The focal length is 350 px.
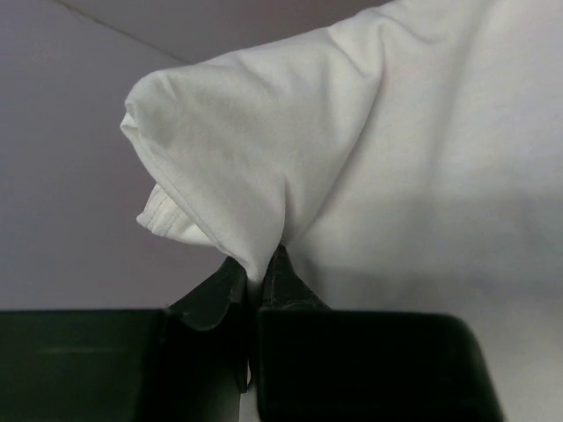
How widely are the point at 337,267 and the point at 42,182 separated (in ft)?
0.536

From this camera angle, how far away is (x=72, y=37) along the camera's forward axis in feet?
0.653

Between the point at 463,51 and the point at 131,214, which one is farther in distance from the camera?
the point at 131,214

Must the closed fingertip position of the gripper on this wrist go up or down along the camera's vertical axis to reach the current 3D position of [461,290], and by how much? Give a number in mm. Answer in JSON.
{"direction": "down", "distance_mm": 20}

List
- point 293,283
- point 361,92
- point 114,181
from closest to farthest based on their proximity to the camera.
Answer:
point 293,283
point 361,92
point 114,181

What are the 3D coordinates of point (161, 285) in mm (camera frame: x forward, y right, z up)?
(239, -79, -49)

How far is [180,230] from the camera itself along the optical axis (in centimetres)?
14.1

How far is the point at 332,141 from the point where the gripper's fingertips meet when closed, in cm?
6.2

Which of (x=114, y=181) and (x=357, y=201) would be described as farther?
(x=114, y=181)

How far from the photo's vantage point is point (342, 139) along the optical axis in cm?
16.4

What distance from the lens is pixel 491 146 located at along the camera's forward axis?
167mm

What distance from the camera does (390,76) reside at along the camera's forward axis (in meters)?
0.166

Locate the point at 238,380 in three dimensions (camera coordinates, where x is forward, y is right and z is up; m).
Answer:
(0.087, -0.009, -0.042)

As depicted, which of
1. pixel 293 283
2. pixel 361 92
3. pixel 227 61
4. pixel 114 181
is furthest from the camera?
pixel 114 181

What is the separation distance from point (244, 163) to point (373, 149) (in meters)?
0.072

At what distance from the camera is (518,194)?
0.160 m

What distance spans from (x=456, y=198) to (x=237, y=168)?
0.365 feet

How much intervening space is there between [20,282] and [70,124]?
9.0 cm

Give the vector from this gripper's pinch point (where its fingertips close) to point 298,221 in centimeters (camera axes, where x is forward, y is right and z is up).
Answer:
(1.3, 1.7, 1.4)

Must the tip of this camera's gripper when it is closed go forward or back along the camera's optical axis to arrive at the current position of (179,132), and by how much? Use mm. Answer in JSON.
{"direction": "back", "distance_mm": 20}

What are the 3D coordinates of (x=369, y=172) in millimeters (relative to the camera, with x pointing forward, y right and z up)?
(178, 49, 22)

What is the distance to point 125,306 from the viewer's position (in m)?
0.218

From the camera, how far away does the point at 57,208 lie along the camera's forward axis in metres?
0.189

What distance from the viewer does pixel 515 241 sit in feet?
0.518

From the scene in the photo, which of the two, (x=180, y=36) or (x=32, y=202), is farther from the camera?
(x=180, y=36)

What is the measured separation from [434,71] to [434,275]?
0.102m

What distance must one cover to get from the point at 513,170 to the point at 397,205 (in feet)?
0.180
